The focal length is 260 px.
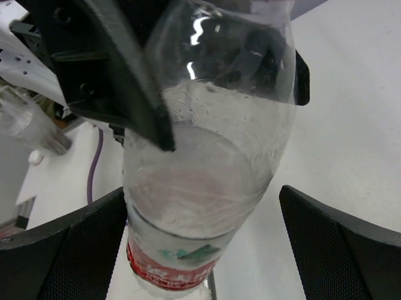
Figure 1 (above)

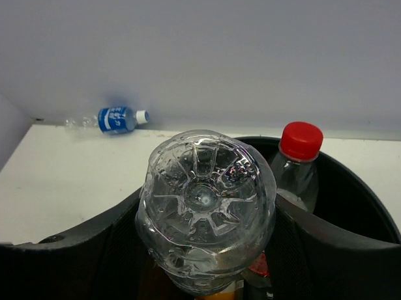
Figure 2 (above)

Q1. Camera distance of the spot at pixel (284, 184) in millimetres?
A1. 228

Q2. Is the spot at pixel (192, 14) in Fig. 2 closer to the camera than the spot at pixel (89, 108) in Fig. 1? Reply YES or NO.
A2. NO.

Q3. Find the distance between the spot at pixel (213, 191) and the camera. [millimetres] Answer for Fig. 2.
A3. 112

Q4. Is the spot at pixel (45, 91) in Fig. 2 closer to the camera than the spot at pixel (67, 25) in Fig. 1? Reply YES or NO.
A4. NO.

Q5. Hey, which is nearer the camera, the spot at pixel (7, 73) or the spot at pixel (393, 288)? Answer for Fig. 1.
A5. spot at pixel (393, 288)

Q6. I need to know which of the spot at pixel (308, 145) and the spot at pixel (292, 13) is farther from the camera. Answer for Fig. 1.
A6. spot at pixel (292, 13)

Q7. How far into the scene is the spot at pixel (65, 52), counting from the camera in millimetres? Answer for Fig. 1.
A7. 108

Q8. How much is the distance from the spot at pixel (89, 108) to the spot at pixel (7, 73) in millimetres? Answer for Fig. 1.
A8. 352

